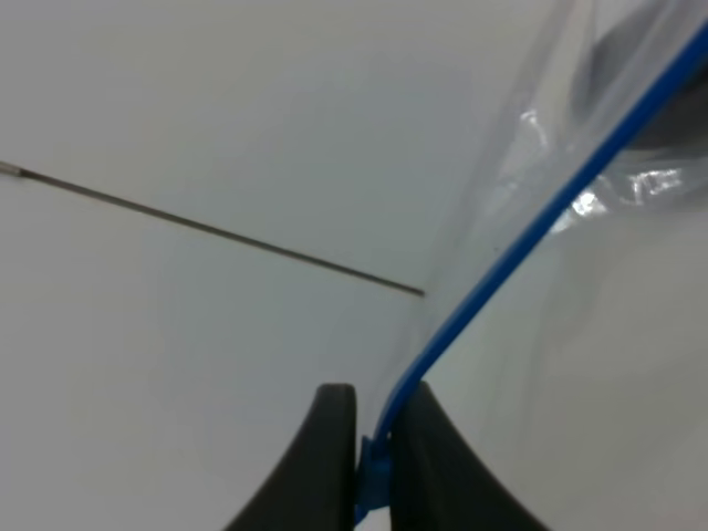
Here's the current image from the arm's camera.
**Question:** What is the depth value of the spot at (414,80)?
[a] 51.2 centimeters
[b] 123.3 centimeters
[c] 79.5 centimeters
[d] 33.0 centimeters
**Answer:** [d]

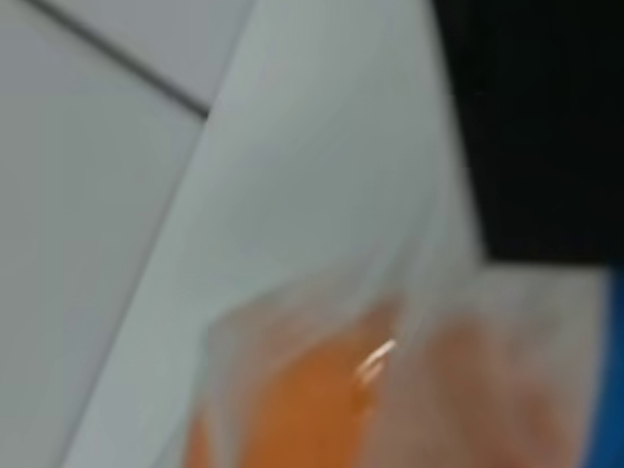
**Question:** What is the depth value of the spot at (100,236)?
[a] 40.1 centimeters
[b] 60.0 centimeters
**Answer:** [b]

